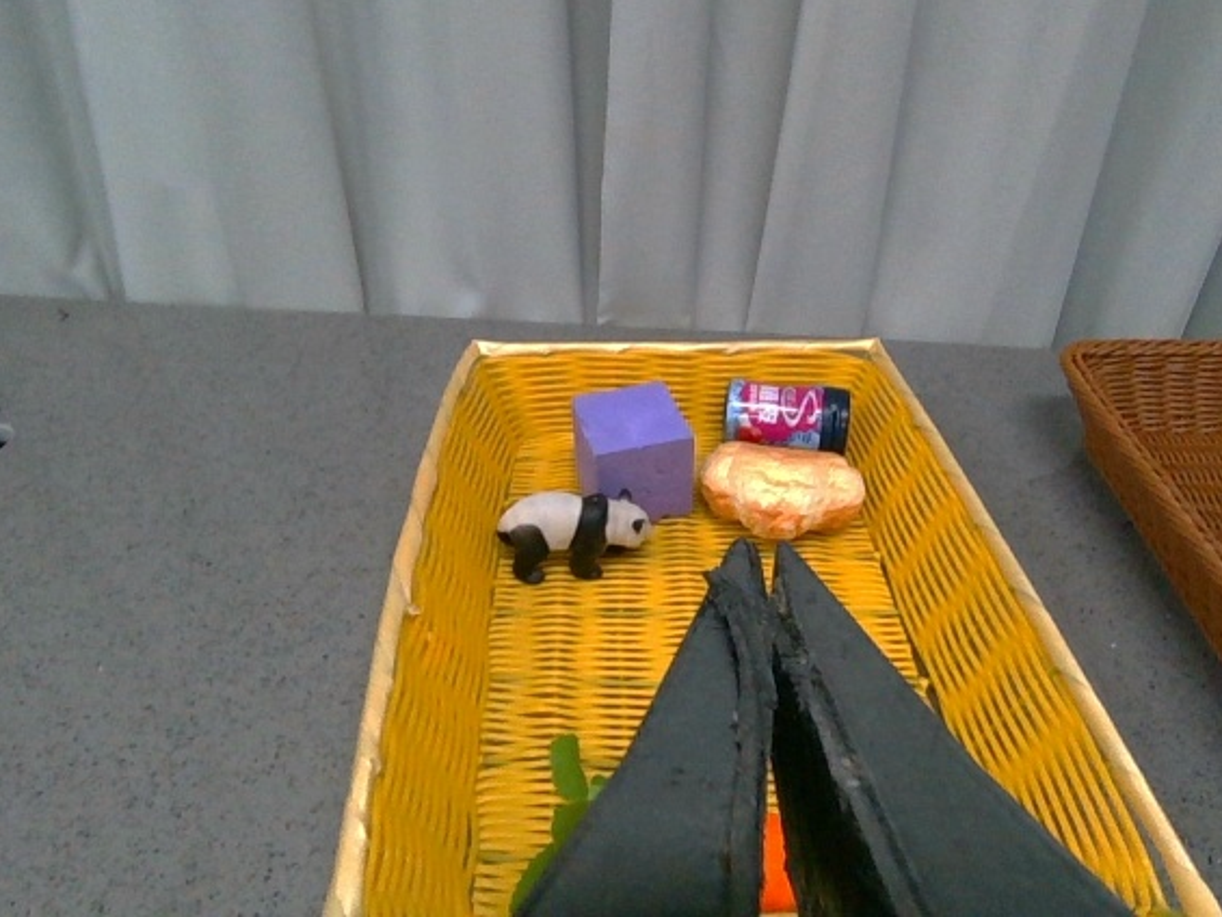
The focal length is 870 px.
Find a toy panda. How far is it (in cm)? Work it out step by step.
Location: (548, 522)
Edge pixels: (503, 540), (649, 529)
Apparent size = sqrt((649 - 503)**2 + (540 - 529)**2) = 146 px
Actual size ~ 7.9 cm
Depth = focal length * actual size / apparent size = 870 * 7.9 / 146 = 47.1 cm
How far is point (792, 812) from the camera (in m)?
0.08
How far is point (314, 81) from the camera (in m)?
0.62
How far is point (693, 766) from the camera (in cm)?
6.5
